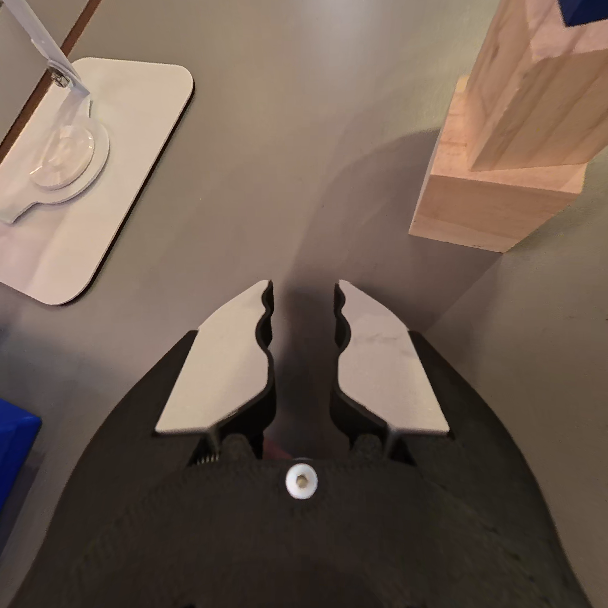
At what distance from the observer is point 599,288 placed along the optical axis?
0.125 m

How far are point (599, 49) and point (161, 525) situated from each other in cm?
13.8

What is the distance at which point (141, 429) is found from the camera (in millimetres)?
61

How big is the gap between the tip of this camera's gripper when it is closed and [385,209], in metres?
0.072

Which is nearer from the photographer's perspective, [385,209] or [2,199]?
[385,209]

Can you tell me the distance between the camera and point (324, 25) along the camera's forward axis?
8.07 inches

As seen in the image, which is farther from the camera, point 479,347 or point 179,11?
point 179,11

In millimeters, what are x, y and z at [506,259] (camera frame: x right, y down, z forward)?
(109, -24, 137)

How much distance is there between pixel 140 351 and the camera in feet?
0.553

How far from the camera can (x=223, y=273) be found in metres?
0.170

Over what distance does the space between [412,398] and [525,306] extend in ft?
0.349

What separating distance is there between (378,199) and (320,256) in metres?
0.051

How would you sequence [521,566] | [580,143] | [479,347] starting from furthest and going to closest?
[479,347]
[580,143]
[521,566]

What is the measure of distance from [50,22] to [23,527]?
0.495 meters

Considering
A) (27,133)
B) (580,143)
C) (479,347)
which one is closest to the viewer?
(580,143)

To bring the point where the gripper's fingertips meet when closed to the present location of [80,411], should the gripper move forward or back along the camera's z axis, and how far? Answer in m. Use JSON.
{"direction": "forward", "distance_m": 0.024}

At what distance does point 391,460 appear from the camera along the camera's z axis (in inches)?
2.61

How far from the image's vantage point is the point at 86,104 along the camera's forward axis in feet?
0.754

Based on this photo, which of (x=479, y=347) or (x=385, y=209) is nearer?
(x=479, y=347)

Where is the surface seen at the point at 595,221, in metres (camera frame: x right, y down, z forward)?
(0.152, -0.043, 0.133)

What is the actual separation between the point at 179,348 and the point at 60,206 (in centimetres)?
22.7

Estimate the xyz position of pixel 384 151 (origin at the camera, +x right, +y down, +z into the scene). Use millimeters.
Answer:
(53, -100, 168)

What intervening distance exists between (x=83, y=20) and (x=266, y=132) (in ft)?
0.972

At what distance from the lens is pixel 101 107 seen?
231 mm

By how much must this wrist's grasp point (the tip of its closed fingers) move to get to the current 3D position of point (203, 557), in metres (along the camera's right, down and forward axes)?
(-0.016, 0.050, -0.102)

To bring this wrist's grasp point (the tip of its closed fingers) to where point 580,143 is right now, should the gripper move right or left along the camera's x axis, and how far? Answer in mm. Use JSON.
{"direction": "right", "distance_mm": 92}

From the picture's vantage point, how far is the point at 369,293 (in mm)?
148
